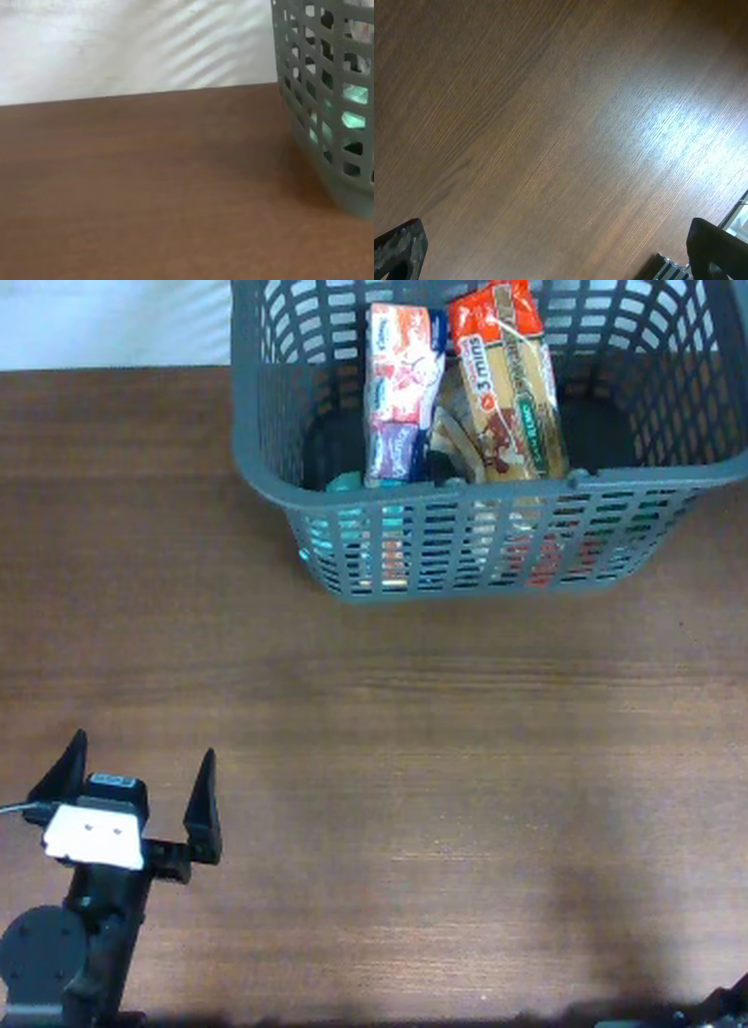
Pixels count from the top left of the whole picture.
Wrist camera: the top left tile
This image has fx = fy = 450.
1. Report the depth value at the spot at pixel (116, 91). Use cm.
63.0 cm.
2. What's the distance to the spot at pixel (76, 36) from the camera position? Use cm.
59.2 cm.
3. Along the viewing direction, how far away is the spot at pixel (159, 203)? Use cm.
41.5 cm.
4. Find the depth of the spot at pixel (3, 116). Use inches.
23.6 in.
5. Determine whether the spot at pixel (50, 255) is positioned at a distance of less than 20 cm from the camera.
No.
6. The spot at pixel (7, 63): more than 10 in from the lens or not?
Yes.
